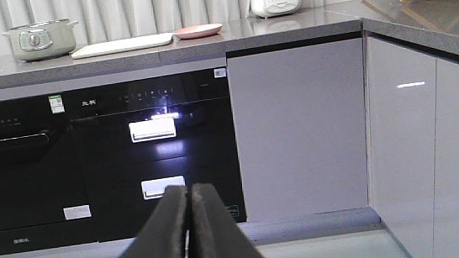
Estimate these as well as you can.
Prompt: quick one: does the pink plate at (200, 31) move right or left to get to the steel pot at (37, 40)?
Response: Left

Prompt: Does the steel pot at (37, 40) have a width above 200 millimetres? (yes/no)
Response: No

